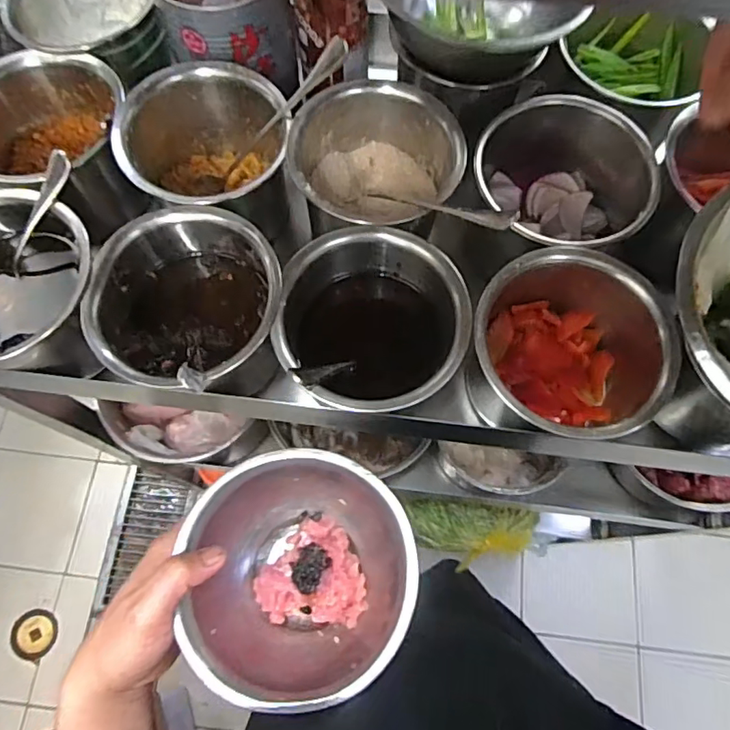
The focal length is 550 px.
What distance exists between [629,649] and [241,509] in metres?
1.411

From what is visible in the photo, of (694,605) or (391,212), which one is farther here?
(694,605)

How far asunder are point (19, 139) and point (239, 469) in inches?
12.41

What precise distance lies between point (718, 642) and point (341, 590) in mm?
1555

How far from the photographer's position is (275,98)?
37.9cm

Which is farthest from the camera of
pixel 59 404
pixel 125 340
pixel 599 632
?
pixel 599 632

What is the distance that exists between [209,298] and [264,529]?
17.0cm

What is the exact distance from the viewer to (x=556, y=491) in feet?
2.375

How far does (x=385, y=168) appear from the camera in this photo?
0.431 m

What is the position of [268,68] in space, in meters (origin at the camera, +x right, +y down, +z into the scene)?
(-0.074, -0.229, 0.421)

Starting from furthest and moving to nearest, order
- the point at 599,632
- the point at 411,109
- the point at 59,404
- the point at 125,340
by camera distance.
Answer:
the point at 599,632 > the point at 59,404 > the point at 411,109 > the point at 125,340

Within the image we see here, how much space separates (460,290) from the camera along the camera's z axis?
335 mm

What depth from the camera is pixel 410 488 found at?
0.705 metres

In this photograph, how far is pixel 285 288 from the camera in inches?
13.11

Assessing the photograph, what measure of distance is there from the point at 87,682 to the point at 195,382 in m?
0.196

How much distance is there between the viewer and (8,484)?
1485 millimetres

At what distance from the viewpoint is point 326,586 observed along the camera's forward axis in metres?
0.371

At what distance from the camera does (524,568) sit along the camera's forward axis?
145.4cm

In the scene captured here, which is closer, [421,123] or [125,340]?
[125,340]

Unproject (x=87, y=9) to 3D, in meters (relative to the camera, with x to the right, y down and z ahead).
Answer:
(-0.237, -0.303, 0.466)

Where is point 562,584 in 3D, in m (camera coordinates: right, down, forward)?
(0.527, 0.585, 1.455)

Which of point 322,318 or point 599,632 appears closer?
point 322,318

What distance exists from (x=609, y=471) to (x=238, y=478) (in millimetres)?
523
